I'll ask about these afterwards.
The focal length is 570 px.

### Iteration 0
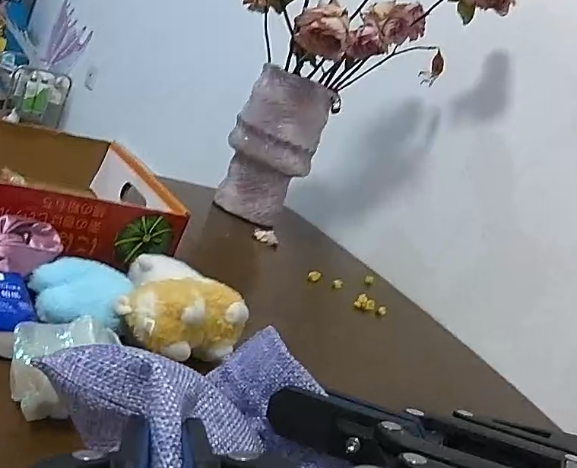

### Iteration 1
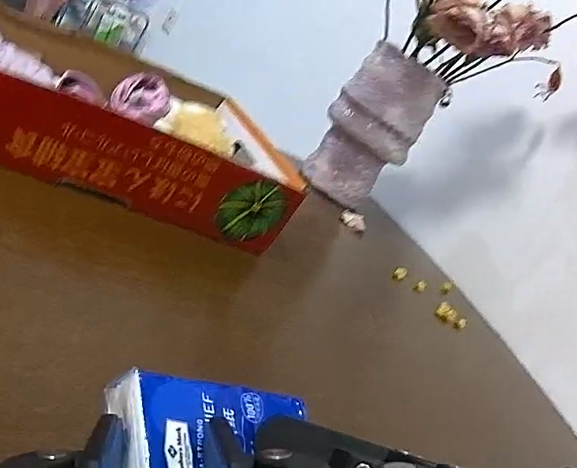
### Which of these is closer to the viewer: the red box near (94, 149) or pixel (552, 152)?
The red box near (94, 149)

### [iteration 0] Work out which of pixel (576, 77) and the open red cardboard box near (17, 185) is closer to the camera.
The open red cardboard box near (17, 185)

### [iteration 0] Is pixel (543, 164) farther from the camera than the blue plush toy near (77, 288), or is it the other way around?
Pixel (543, 164)

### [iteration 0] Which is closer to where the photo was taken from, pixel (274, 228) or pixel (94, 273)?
Pixel (94, 273)

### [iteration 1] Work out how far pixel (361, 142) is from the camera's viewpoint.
79.3 cm

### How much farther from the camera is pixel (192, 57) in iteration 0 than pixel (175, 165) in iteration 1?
109.1 cm

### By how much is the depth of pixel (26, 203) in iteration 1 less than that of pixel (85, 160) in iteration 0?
32.8 cm

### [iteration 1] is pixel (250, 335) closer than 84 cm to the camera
Yes

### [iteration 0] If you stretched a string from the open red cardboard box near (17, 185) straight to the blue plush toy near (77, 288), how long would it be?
10.4 cm

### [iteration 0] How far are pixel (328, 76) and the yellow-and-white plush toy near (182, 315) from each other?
54.5 cm

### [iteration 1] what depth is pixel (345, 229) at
73.3 cm

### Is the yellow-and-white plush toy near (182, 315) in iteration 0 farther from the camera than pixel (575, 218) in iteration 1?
No

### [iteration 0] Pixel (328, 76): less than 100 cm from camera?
Yes

